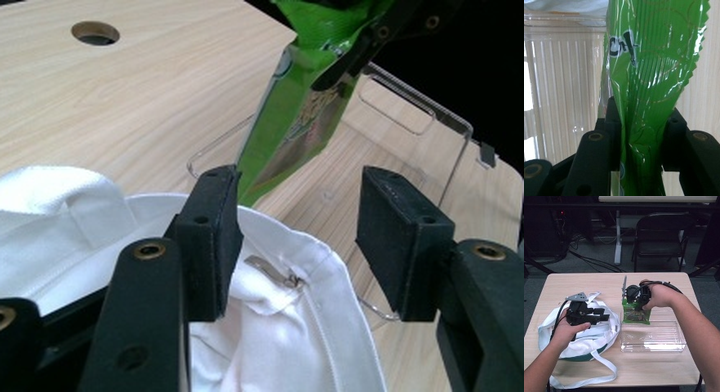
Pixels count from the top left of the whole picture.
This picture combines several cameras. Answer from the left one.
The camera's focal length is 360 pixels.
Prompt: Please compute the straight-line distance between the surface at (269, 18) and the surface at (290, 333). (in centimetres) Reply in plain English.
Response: The distance separating the surface at (269, 18) and the surface at (290, 333) is roughly 49.7 centimetres.

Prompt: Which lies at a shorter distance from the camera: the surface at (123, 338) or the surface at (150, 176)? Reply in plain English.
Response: Measured from the camera, the closer of the surface at (123, 338) and the surface at (150, 176) is the surface at (123, 338).

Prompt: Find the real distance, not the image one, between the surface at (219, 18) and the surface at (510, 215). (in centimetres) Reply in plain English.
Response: Between the surface at (219, 18) and the surface at (510, 215), the distance is 45.6 centimetres.

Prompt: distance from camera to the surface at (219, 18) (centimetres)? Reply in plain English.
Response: The surface at (219, 18) has a depth from the camera of 50.2 centimetres.

